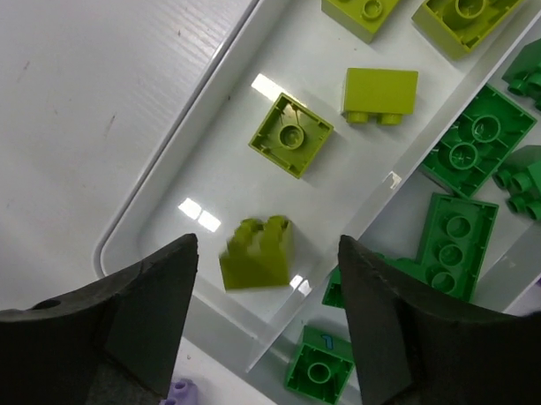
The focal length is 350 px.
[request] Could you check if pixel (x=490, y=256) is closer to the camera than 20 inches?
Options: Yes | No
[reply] Yes
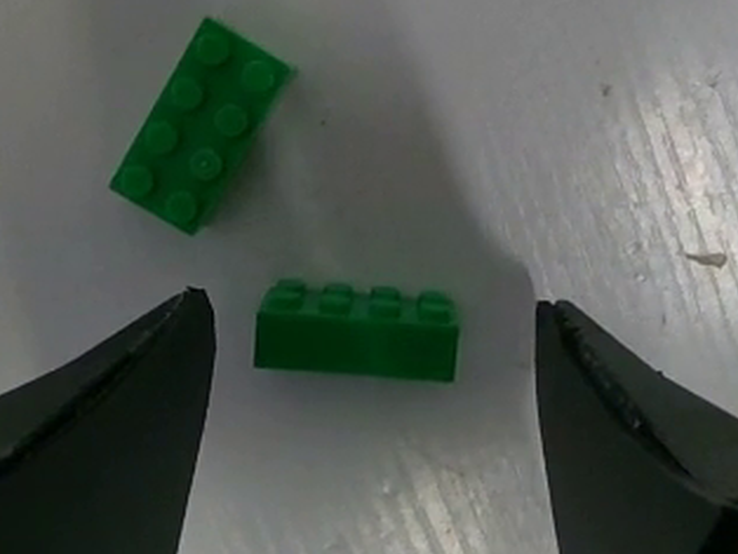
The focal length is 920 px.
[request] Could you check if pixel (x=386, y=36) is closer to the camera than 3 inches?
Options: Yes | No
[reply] No
